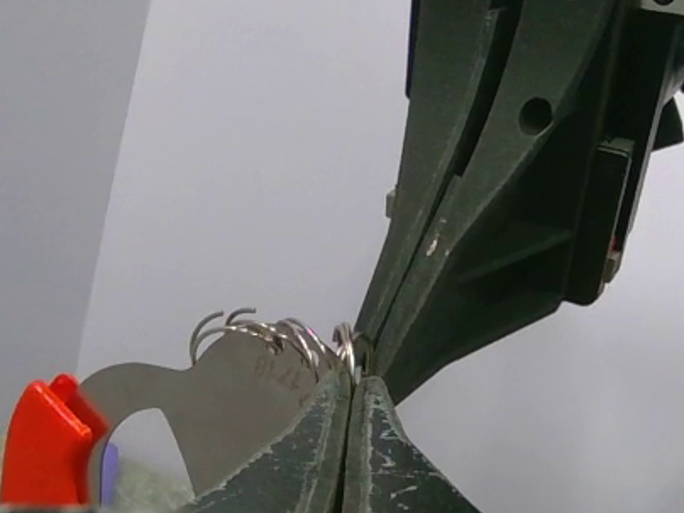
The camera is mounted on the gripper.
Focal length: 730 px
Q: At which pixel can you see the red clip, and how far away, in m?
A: column 49, row 441, 0.17 metres
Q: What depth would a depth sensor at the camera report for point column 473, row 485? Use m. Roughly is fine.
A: The depth is 0.71 metres.
